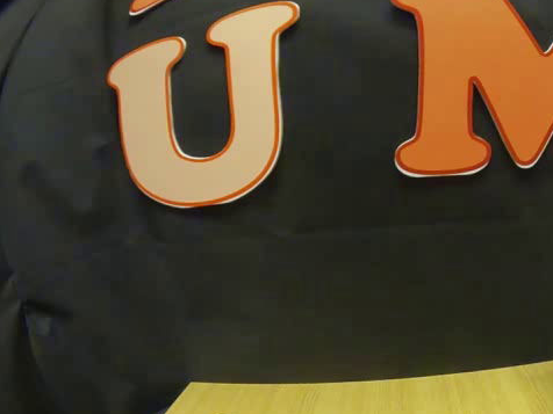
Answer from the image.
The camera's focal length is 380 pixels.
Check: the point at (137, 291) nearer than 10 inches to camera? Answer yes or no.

no

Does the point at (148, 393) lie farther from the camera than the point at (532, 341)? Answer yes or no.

yes

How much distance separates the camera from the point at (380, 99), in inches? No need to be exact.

About 16 inches from the camera.

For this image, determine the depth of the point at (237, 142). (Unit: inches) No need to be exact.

Approximately 19 inches.

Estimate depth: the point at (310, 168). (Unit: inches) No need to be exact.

I'd say 18 inches.

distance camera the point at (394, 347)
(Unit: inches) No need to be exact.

Roughly 19 inches.

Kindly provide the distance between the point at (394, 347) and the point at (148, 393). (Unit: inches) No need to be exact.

About 19 inches.

